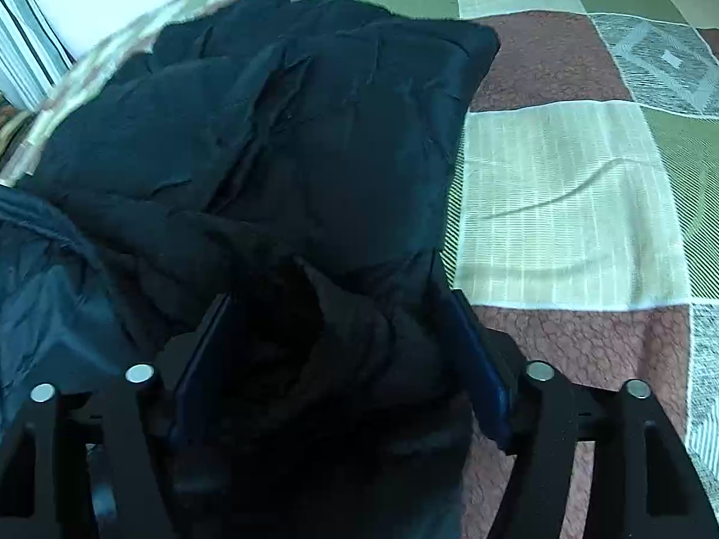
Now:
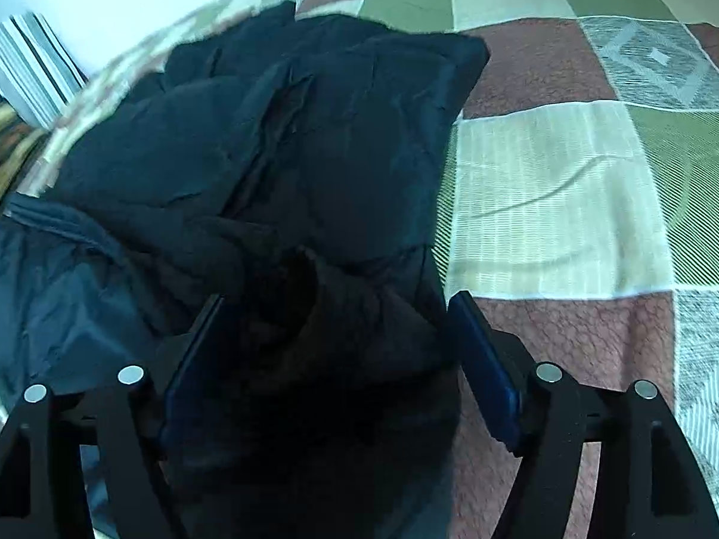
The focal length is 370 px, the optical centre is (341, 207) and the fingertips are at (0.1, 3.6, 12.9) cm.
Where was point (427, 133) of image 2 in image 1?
[439, 123]
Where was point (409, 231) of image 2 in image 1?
[417, 233]
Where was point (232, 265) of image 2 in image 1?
[221, 268]
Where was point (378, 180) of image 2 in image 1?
[383, 175]
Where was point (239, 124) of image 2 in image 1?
[231, 105]
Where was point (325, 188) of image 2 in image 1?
[323, 181]
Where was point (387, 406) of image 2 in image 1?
[394, 428]
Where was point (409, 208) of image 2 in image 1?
[417, 207]
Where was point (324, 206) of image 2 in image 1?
[323, 202]
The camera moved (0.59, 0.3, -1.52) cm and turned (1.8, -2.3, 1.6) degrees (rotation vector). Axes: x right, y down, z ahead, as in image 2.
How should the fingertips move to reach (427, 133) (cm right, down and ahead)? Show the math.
Same point in image 1: (439, 123)
Lens distortion: small
With the camera's turn undone = (439, 123) rotated by (-1.8, 2.3, -1.6) degrees = (452, 131)
Disparity in x = 452 - 427 = 25 px
Pixels from centre = 452 - 341 = 111 px
Depth = (focal length * move right - pixels from centre * move ahead) / disparity = (370 * 0.59 - 111 * (-1.52)) / 25 = (218.3 - (-168.72)) / 25 = 387.02 / 25 = 15.5 cm
Right of the camera = (x - centre x) * depth / focal length = (427 - 341) * 15.5 / 370 = 3.6 cm
Down from the camera = (y - centre y) * depth / focal length = (133 - 207) * 15.5 / 370 = -3.1 cm
From the fingertips = (right, down, depth) - fingertips = (3.6, -3.1, 15.5) - (0.1, 3.6, 12.9) = (3.5, -6.7, 2.6) cm
Between the fingers? no
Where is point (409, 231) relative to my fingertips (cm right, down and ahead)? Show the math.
Same point in image 1: (417, 233)
Lens distortion: small
With the camera's turn undone = (417, 233) rotated by (-1.8, 2.3, -1.6) degrees = (434, 243)
Disparity in x = 434 - 409 = 25 px
Pixels from centre = 434 - 341 = 93 px
Depth = (focal length * move right - pixels from centre * move ahead) / disparity = (370 * 0.59 - 93 * (-1.52)) / 25 = (218.3 - (-141.36)) / 25 = 359.66 / 25 = 14.4 cm
Right of the camera = (x - centre x) * depth / focal length = (409 - 341) * 14.4 / 370 = 2.6 cm
Down from the camera = (y - centre y) * depth / focal length = (231 - 207) * 14.4 / 370 = 0.9 cm
From the fingertips = (right, down, depth) - fingertips = (2.6, 0.9, 14.4) - (0.1, 3.6, 12.9) = (2.5, -2.7, 1.5) cm
Between the fingers? no
